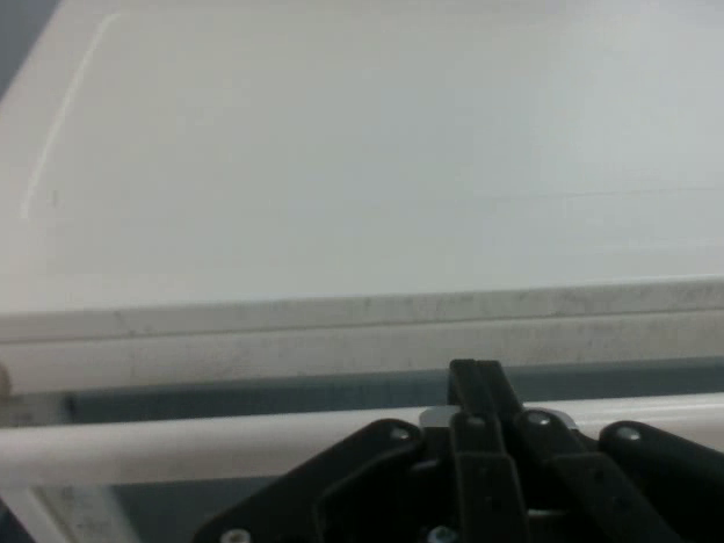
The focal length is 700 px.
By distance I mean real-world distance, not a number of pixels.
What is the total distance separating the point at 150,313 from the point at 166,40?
229mm

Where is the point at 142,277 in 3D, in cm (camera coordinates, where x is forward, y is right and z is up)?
(29.6, -9.2, -0.3)

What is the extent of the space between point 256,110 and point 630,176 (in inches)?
7.75

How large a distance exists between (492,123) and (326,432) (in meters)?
0.19

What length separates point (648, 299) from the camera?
0.963 ft

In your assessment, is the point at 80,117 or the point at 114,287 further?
the point at 80,117

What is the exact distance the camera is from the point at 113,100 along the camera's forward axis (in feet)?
1.30

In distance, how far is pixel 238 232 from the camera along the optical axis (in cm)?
31.5

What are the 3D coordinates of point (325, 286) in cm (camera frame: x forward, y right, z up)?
(29.1, -1.5, -0.6)

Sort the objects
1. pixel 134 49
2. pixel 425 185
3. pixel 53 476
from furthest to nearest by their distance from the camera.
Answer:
1. pixel 134 49
2. pixel 425 185
3. pixel 53 476

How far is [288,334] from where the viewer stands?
0.30 meters

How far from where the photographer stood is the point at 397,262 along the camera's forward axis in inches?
11.77

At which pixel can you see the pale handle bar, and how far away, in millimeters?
(166, 446), 260 millimeters

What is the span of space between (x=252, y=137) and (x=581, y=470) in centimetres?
29.1

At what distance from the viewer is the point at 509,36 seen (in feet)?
1.43

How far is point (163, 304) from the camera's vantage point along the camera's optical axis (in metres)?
0.28

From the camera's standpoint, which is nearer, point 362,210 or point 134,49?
point 362,210

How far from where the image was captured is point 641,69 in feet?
1.32
